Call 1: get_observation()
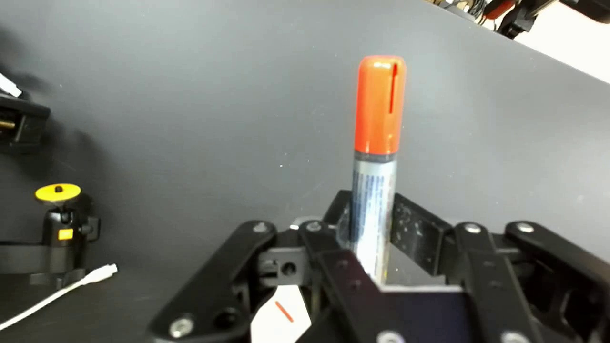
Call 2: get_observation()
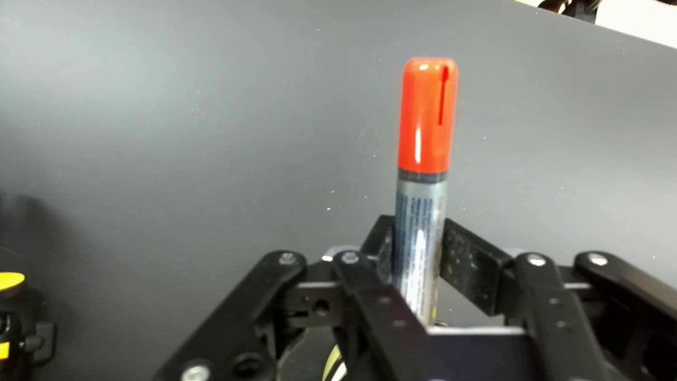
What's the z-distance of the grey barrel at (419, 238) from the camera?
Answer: Roughly 14.6 cm.
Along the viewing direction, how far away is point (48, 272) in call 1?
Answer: Somewhere near 32.0 cm.
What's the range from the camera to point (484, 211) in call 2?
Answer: I'd say 29.8 cm.
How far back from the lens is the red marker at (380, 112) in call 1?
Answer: I'd say 13.5 cm.
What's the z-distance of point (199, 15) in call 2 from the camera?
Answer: It's about 32.1 cm away.
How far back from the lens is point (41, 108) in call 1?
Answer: Looks like 31.3 cm.
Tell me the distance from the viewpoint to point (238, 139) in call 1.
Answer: Somewhere near 35.6 cm.
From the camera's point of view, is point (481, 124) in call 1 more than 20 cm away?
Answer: yes
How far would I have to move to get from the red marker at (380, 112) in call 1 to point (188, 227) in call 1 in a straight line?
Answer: That's roughly 27.8 cm.
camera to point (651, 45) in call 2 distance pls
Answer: That's 33.8 cm.
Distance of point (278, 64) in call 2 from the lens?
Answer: 31.5 cm from the camera.
